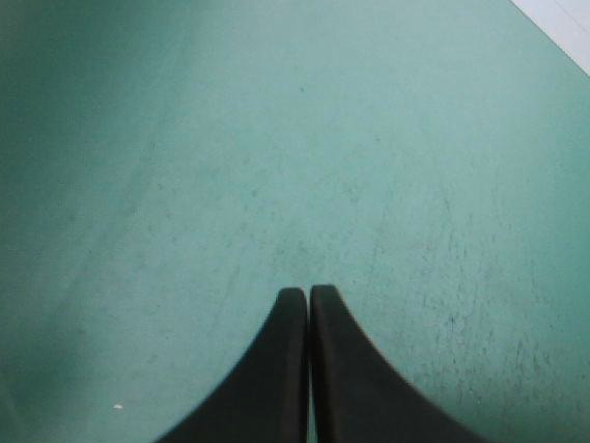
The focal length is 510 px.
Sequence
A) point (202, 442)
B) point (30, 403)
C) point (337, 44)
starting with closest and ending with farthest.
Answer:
1. point (202, 442)
2. point (30, 403)
3. point (337, 44)

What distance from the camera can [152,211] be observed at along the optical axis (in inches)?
10.55

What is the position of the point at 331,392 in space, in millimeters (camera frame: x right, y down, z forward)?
(5, 25, 77)

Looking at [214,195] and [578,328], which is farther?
[578,328]

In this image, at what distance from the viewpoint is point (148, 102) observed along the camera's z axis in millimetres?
280

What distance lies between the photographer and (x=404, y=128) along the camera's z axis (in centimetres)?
39.1

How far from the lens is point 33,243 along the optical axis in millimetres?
235

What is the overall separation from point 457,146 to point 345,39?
0.130 meters

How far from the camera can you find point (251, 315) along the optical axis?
28.5 cm

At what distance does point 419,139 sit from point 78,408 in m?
0.292

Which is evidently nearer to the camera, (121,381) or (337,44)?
(121,381)

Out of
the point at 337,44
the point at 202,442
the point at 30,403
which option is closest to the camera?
the point at 202,442

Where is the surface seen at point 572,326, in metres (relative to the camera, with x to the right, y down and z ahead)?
(0.239, 0.090, 0.449)

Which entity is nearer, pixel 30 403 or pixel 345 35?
pixel 30 403

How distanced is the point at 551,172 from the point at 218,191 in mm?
352

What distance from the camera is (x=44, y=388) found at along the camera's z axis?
0.742ft

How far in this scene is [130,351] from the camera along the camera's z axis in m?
0.248

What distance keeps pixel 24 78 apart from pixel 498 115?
15.15 inches

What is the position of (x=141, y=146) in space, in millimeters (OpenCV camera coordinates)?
(-81, -40, 272)

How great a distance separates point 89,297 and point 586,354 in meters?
0.410

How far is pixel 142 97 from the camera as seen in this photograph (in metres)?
0.279

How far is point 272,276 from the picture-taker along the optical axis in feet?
0.979

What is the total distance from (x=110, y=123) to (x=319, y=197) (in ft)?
0.438
